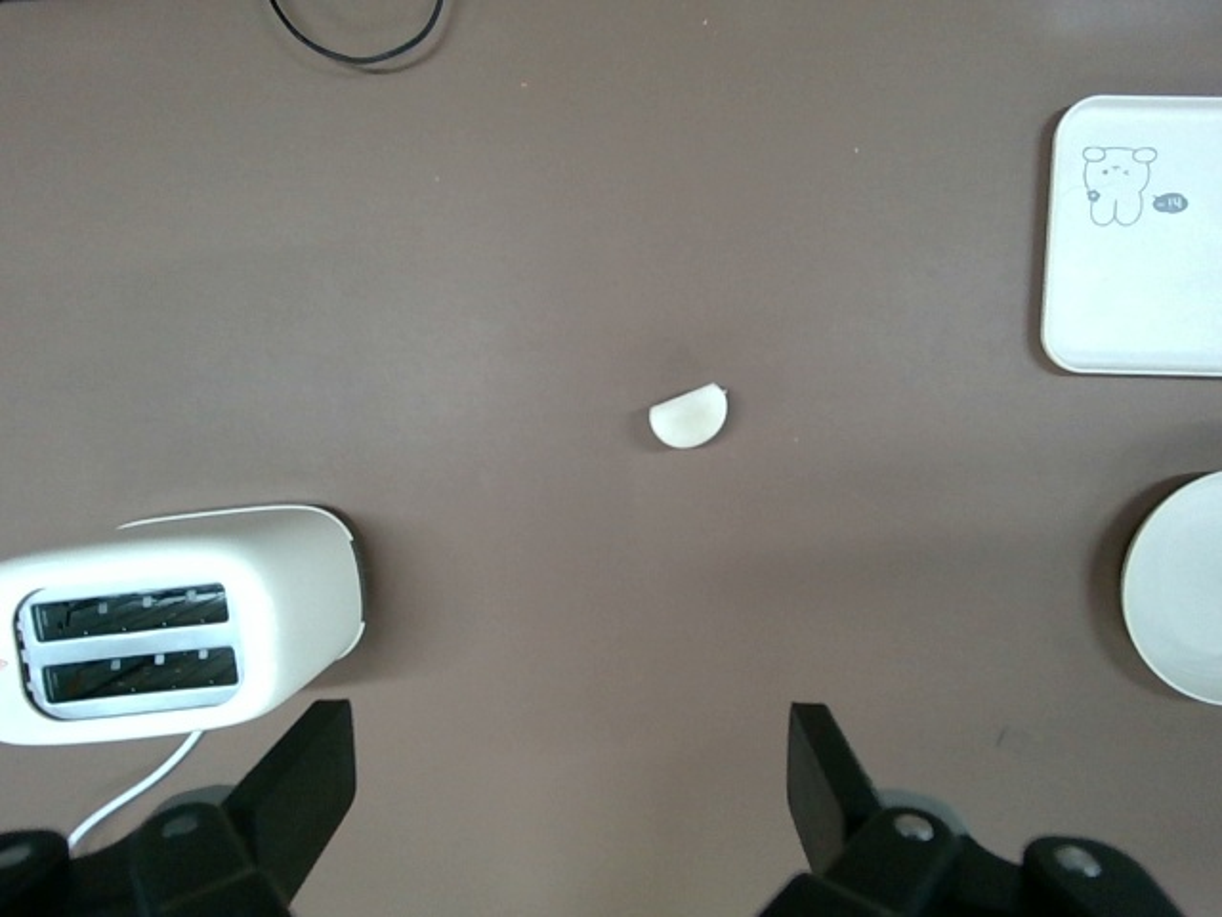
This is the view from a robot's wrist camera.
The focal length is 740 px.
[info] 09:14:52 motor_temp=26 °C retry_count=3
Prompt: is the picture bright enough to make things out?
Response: yes, it's lit well enough to see everything clearly, though a bit soft.

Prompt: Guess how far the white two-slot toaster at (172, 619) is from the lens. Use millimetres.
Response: 519 millimeters

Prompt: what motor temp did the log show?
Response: 26 °C

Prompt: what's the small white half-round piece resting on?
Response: the brown-grey tabletop

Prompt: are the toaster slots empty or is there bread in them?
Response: they look empty

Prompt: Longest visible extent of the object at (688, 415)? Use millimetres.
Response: 64 millimeters

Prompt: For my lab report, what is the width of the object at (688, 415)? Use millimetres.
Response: 45 millimeters

